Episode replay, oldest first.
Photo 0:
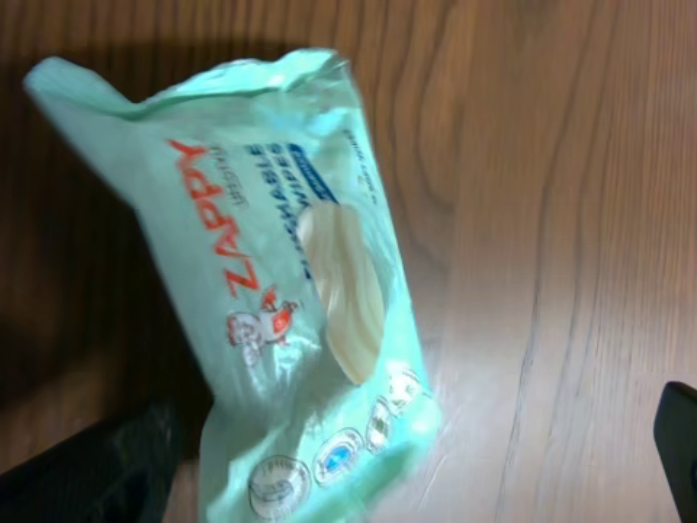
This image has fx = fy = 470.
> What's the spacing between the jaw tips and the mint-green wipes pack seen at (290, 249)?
~46 millimetres
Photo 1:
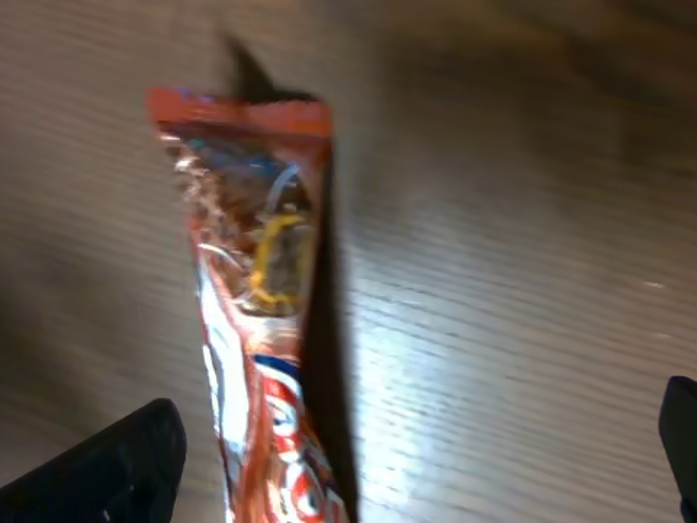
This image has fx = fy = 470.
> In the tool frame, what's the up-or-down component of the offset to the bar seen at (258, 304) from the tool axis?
5 millimetres up
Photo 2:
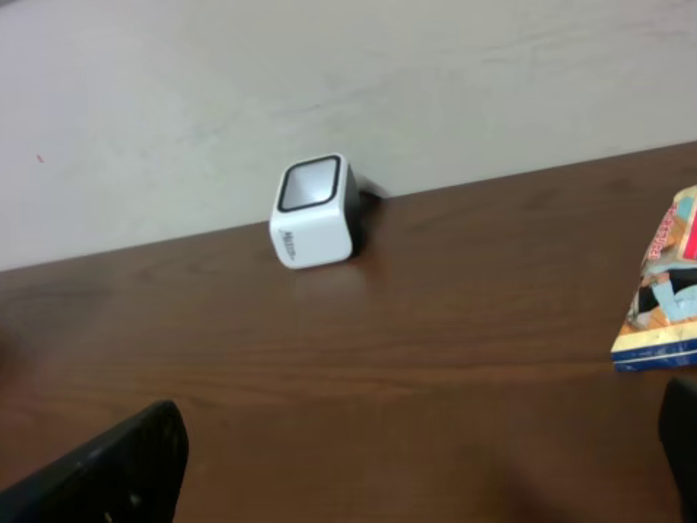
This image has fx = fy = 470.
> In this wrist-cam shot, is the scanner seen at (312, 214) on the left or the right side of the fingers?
Left
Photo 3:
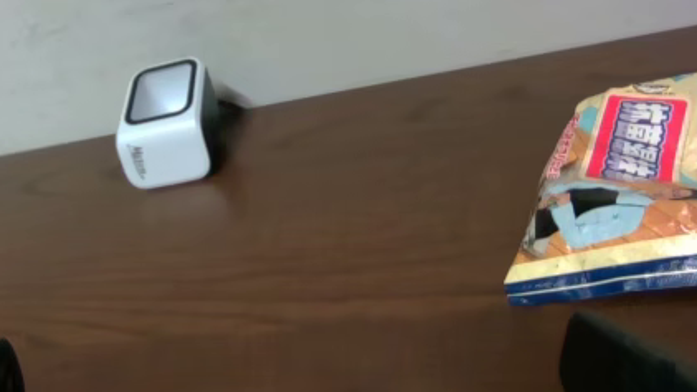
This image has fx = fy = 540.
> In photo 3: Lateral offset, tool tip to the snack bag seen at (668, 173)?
226 millimetres to the right
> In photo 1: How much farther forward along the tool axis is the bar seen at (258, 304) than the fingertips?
~42 millimetres
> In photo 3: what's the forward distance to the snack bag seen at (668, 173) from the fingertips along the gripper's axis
~211 millimetres
